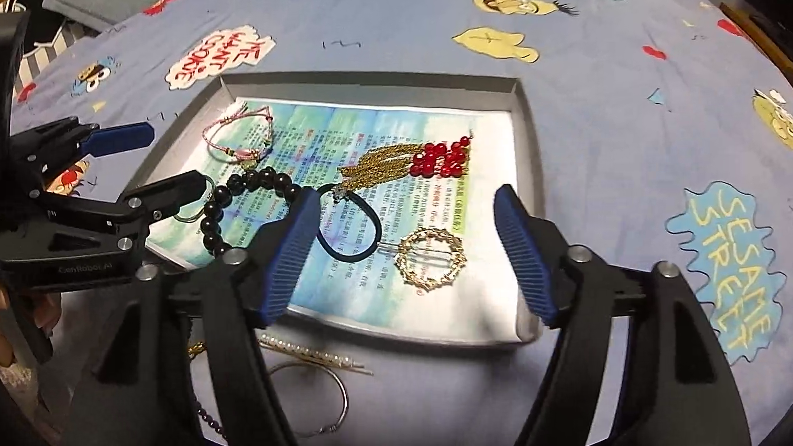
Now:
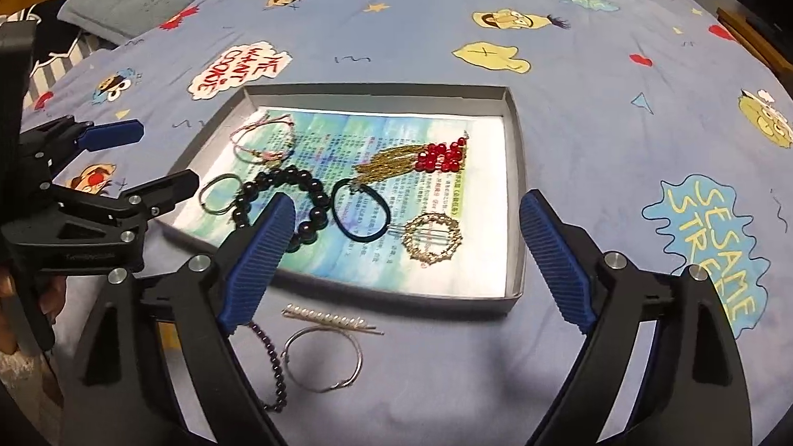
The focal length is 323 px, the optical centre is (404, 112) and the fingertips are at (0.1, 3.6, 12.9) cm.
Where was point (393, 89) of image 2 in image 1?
[386, 79]
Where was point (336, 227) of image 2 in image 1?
[317, 243]
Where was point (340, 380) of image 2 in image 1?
[325, 425]
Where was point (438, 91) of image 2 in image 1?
[437, 81]
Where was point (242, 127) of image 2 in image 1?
[217, 121]
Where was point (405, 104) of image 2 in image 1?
[399, 96]
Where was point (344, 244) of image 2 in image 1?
[326, 263]
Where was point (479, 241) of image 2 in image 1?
[485, 263]
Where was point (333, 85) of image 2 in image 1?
[319, 74]
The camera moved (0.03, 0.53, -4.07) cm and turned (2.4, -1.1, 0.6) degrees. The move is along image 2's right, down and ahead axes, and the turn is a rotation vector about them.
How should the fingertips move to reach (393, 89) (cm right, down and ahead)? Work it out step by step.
Same point in image 1: (386, 79)
Lens distortion: small
Without the rotation = (386, 79) rotated by (-2.4, 1.1, -0.6) degrees = (392, 93)
Shift in y = 93 - 89 = 4 px, too small to triangulate
Depth by eye ≈ 30.7 cm
Right of the camera = (x - centre x) · depth / focal length = (393 - 404) · 30.7 / 323 = -1.0 cm
Down from the camera = (y - centre y) · depth / focal length = (89 - 112) · 30.7 / 323 = -2.2 cm
From the fingertips = (right, down, depth) - fingertips = (-1.0, -2.2, 30.7) - (0.1, 3.6, 12.9) = (-1.1, -5.8, 17.8) cm
If I closed now, would that point be between the fingertips? no
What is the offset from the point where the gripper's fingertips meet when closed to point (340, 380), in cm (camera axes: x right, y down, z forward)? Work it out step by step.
Same point in image 1: (325, 425)
Lens distortion: too large to triangulate
Depth by eye ≈ 13.2 cm
Right of the camera ≈ -3.6 cm
Down from the camera ≈ 15.2 cm
From the fingertips = (right, down, depth) - fingertips = (-3.6, 15.2, 13.2) - (0.1, 3.6, 12.9) = (-3.7, 11.6, 0.3) cm
If I closed now, would that point be between the fingertips? no
